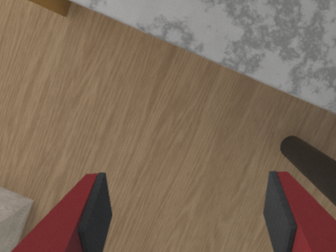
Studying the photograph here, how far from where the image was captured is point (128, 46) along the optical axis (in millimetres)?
1272

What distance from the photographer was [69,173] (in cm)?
136.9

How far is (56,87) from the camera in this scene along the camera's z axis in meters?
1.33

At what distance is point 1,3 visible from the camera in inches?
51.53

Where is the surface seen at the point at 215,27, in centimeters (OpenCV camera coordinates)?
(5.0, -10.3, 34.3)

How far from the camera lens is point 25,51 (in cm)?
132.3

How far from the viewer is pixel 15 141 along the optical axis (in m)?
1.38

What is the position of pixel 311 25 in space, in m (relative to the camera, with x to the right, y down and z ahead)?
(0.148, -0.104, 0.331)

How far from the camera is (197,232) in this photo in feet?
4.39

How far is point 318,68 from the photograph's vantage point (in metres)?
0.34

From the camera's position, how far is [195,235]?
1341 millimetres
